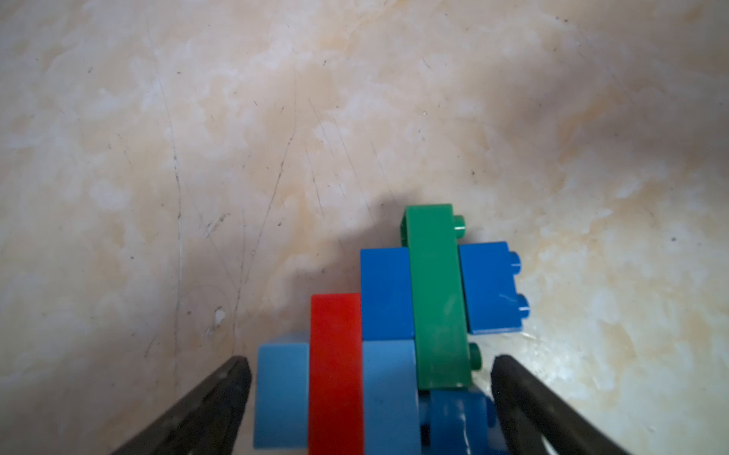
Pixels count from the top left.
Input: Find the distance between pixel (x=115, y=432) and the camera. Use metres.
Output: 0.12 metres
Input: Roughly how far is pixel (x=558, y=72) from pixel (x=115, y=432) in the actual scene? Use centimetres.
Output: 29 centimetres
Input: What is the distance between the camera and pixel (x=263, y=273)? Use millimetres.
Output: 130 millimetres
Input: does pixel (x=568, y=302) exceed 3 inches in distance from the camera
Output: yes
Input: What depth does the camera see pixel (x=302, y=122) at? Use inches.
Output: 6 inches
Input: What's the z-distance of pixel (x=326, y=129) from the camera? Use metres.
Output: 0.15 metres
